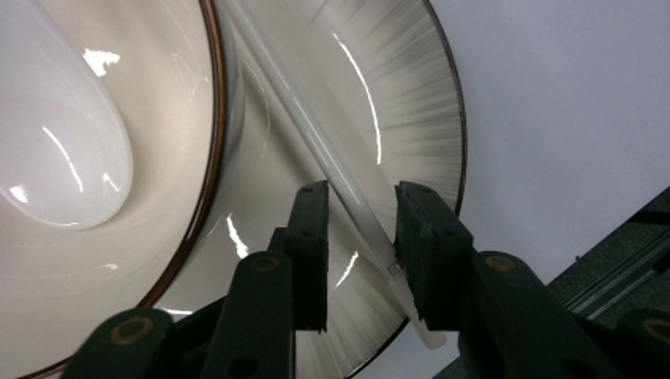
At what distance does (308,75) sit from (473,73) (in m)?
0.070

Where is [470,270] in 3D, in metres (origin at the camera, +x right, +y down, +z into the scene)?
(0.028, 0.017, 0.071)

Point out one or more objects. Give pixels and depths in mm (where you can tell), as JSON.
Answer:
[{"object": "white chopstick", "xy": [316, 142]}, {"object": "plate", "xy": [411, 103], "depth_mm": 120}, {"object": "bowl", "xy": [158, 237], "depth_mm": 104}]

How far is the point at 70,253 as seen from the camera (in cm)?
9.5

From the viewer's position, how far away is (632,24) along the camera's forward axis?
0.463 ft

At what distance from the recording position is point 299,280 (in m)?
0.073

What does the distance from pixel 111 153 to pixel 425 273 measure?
3.87 inches

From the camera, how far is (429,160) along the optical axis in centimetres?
11.0

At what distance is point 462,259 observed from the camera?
7.3 cm

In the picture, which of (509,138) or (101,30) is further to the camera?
(509,138)

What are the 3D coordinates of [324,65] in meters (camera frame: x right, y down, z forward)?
(-0.003, -0.045, 0.124)

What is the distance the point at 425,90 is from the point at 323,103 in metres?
0.036

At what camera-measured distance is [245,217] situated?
118 mm

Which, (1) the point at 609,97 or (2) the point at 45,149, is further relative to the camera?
(1) the point at 609,97

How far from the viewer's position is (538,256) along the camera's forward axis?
0.490 ft

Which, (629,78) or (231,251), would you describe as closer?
(231,251)

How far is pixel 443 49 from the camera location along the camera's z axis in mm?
111

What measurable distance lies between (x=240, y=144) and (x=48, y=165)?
0.190 feet
